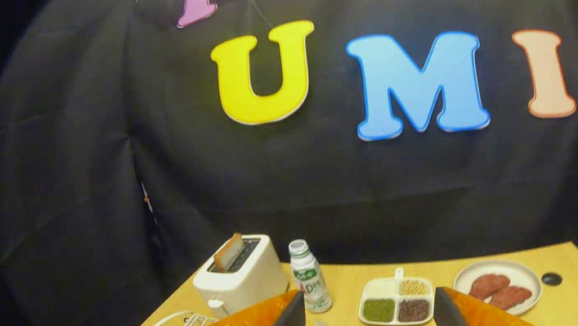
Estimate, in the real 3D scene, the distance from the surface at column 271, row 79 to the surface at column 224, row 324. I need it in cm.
About 66.0 centimetres apart.
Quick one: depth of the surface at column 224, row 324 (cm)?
I'd estimate 10.1 centimetres.
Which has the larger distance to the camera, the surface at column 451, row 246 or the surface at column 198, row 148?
It would be the surface at column 198, row 148.
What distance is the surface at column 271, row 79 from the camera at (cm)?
That's 67.3 centimetres.
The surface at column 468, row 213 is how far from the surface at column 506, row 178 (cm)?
I get 15.3 centimetres.
